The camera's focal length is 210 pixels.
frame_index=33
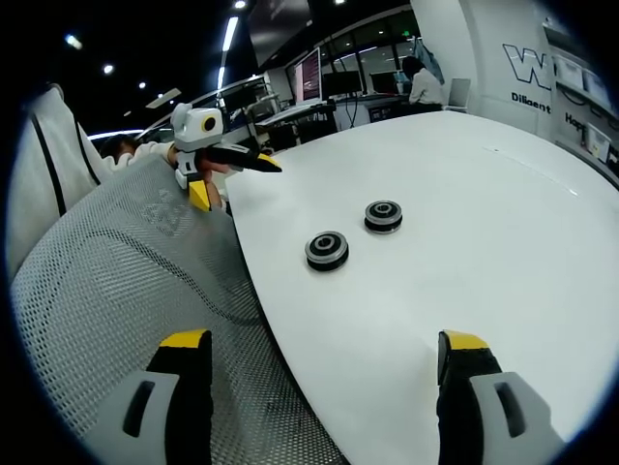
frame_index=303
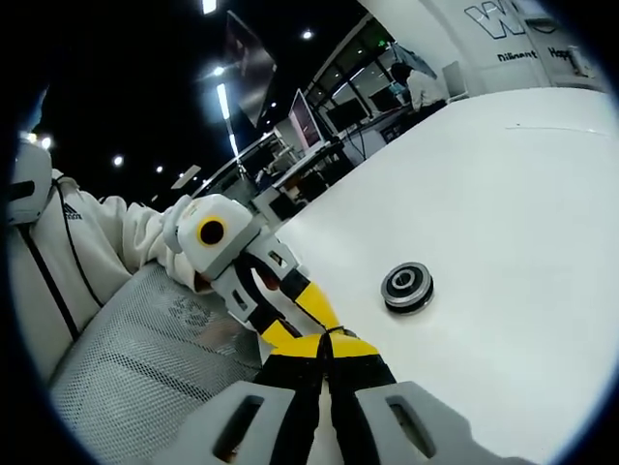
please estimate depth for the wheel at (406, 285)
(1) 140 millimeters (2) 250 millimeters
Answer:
(1) 140 millimeters
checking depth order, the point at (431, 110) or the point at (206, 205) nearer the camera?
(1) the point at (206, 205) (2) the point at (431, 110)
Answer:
(1) the point at (206, 205)
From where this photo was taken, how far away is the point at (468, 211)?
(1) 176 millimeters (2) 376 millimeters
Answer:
(1) 176 millimeters
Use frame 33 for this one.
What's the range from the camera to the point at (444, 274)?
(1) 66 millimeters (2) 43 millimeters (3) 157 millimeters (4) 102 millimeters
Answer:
(3) 157 millimeters
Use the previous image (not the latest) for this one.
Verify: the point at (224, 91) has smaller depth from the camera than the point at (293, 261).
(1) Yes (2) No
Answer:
(2) No
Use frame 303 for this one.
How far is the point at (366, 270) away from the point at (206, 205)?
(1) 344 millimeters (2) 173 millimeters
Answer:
(2) 173 millimeters
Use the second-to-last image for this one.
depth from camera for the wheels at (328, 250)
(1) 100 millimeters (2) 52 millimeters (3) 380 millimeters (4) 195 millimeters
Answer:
(4) 195 millimeters
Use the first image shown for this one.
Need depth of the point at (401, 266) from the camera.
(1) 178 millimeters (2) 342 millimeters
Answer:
(1) 178 millimeters
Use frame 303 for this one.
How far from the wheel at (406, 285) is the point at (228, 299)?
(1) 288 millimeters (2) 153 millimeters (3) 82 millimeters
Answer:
(2) 153 millimeters
